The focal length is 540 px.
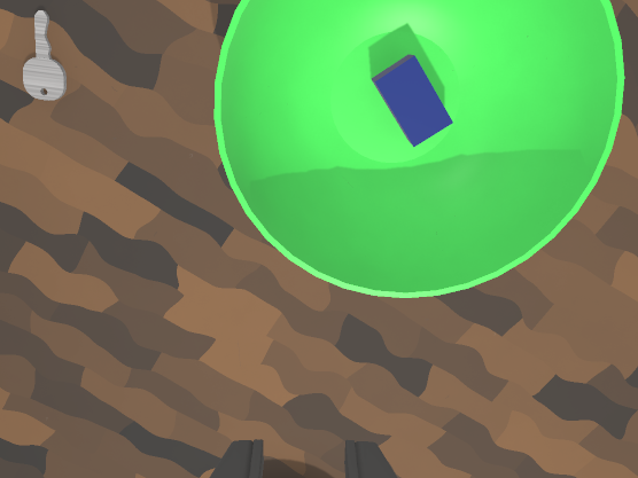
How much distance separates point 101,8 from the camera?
11.38 inches

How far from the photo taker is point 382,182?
317mm

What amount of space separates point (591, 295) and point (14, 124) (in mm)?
371

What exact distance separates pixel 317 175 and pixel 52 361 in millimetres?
229

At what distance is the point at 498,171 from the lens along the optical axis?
297 millimetres

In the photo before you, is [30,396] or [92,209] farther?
[30,396]

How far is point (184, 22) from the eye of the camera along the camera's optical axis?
29.2cm

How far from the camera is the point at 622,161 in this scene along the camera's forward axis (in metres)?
0.320

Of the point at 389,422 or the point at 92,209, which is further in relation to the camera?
the point at 389,422

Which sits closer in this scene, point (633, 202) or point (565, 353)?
point (633, 202)

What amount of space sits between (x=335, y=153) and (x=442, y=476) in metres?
0.256

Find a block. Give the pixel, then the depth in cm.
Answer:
(412, 100), 28.2 cm

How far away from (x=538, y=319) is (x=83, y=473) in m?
0.348

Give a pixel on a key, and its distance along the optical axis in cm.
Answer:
(44,65), 29.6 cm

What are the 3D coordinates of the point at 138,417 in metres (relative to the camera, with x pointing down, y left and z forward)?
(0.129, 0.130, 0.386)

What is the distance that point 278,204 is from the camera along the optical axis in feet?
0.917

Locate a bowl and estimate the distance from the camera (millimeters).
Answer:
[349, 153], 313 millimeters

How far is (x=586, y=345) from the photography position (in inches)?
14.32

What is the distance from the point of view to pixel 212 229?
1.099 feet

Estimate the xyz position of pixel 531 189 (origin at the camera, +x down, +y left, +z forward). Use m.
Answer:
(-0.026, -0.110, 0.281)
